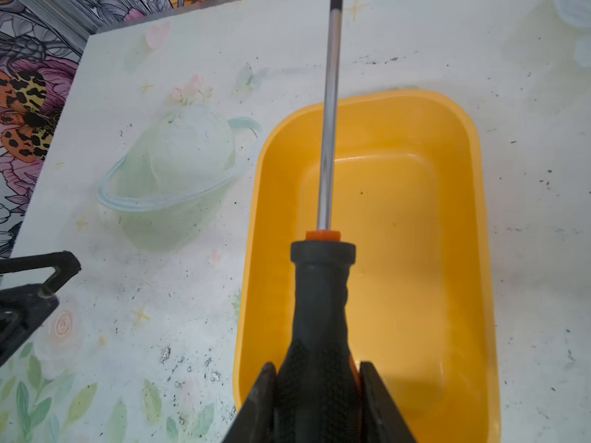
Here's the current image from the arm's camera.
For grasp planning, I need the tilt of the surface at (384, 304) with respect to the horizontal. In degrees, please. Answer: 1°
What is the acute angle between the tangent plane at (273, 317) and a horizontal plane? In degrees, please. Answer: 81°
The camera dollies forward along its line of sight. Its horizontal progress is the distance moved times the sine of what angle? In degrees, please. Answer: 27°
